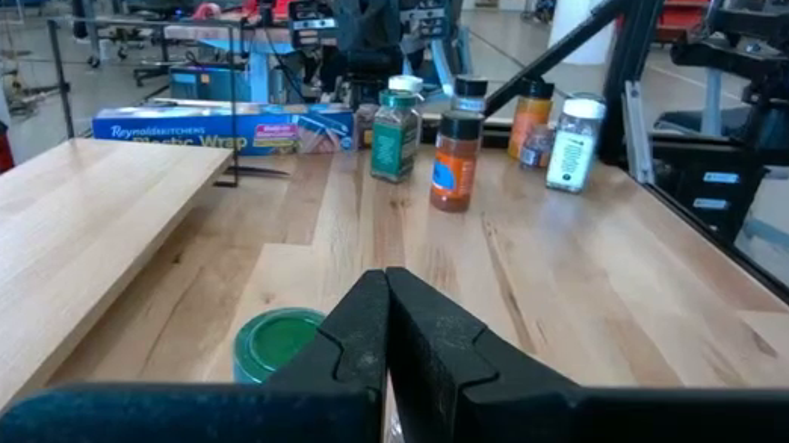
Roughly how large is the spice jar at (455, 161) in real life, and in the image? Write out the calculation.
Real size: about 10.7 cm
Edges: (449, 211), (462, 112)
Size in pixels = sqrt((462 - 449)^2 + (211 - 112)^2) = 100 px
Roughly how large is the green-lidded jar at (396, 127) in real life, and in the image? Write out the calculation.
Real size: about 10.6 cm
Edges: (389, 180), (401, 91)
Size in pixels = sqrt((401 - 389)^2 + (180 - 91)^2) = 90 px
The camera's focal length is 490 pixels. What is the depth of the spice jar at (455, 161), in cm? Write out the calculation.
Depth = focal length * real size / size in pixels = 490 * 10.7 / 100 = 52.4 cm
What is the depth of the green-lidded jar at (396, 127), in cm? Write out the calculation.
Depth = focal length * real size / size in pixels = 490 * 10.6 / 90 = 57.7 cm
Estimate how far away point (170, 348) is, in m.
0.335
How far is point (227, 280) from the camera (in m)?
0.408
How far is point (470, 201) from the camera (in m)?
0.555
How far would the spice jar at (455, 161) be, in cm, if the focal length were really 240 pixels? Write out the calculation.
Depth = focal length * real size / size in pixels = 240 * 10.7 / 100 = 25.7 cm
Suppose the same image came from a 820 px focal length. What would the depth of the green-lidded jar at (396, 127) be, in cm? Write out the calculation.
Depth = focal length * real size / size in pixels = 820 * 10.6 / 90 = 96.6 cm
